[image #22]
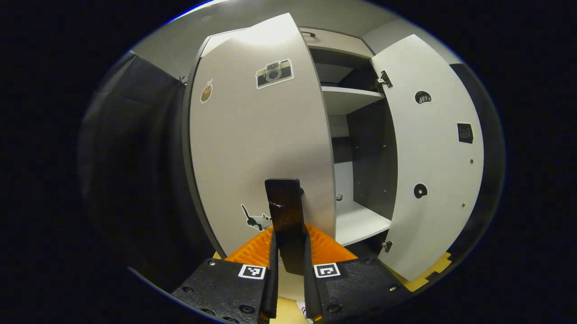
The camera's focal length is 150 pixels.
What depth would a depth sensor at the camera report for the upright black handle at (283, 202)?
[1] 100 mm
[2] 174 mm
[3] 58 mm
[1] 100 mm
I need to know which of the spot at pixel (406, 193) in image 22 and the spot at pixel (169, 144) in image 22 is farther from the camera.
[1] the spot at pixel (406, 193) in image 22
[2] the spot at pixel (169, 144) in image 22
[2] the spot at pixel (169, 144) in image 22
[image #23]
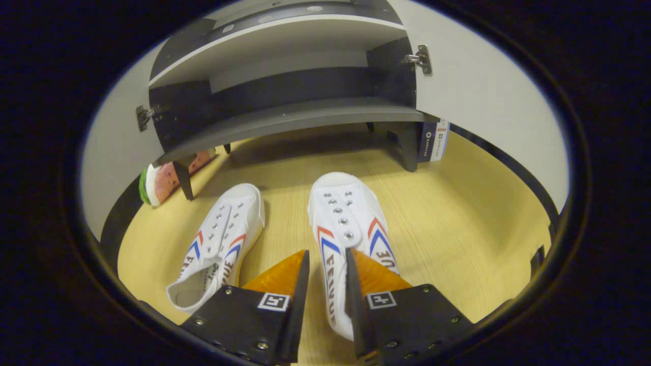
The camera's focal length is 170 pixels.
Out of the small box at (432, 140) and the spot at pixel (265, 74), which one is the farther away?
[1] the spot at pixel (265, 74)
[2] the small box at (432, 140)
[1] the spot at pixel (265, 74)
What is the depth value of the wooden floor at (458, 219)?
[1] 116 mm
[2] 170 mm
[2] 170 mm
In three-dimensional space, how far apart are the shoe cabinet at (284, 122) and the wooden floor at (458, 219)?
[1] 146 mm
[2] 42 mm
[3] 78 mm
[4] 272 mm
[4] 272 mm
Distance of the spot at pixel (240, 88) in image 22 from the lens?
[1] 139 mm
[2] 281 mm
[1] 139 mm
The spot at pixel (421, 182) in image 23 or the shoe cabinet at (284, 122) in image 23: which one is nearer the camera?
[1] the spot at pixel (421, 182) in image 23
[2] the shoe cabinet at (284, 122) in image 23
[2] the shoe cabinet at (284, 122) in image 23
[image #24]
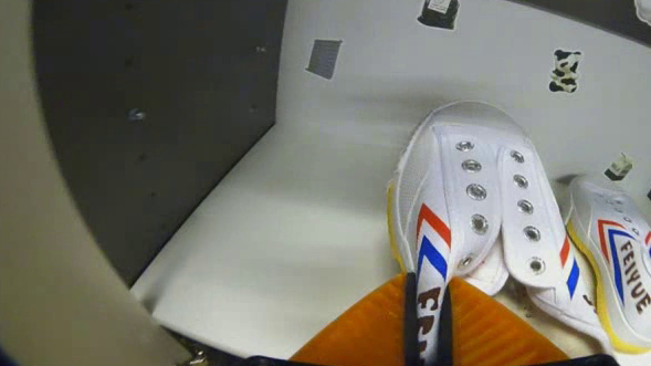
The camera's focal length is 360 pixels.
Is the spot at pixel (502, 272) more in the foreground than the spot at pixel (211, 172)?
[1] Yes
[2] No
[1] Yes
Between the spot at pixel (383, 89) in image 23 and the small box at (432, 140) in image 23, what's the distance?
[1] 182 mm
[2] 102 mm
[1] 182 mm
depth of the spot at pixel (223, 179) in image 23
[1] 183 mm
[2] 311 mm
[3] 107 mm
[2] 311 mm
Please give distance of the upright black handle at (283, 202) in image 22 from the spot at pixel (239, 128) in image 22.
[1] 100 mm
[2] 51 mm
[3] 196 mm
[1] 100 mm
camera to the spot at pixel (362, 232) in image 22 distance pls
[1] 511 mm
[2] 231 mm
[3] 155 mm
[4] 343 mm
[4] 343 mm
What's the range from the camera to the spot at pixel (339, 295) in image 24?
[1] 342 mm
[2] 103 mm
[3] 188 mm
[3] 188 mm
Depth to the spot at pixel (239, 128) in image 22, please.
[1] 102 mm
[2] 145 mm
[2] 145 mm
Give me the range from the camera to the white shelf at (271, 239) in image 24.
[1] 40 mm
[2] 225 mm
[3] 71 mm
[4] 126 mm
[2] 225 mm
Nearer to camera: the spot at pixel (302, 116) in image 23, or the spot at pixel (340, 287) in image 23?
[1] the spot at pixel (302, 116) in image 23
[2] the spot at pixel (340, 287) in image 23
[2] the spot at pixel (340, 287) in image 23
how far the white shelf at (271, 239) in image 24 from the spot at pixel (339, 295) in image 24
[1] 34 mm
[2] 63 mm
[2] 63 mm
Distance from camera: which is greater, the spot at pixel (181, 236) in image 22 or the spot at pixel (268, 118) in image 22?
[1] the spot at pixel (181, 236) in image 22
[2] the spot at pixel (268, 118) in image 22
[1] the spot at pixel (181, 236) in image 22
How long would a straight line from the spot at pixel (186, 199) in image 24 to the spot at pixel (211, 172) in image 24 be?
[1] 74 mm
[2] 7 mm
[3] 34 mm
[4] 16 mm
[3] 34 mm
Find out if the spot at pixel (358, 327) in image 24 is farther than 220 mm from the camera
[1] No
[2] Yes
[1] No
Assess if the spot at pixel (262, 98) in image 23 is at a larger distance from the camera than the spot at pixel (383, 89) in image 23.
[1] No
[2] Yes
[2] Yes
